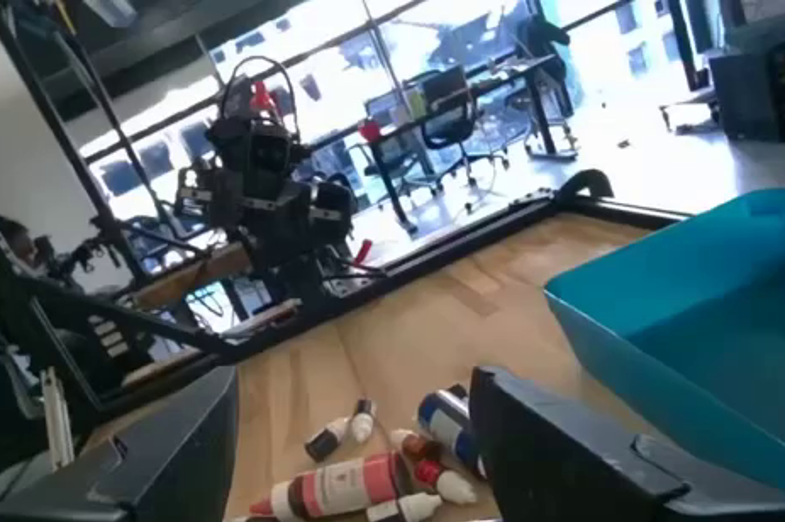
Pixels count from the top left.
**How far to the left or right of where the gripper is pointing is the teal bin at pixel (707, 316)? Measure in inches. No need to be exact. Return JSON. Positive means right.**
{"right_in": 11}

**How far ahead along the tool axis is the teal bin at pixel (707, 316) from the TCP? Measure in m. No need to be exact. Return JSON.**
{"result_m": 0.28}

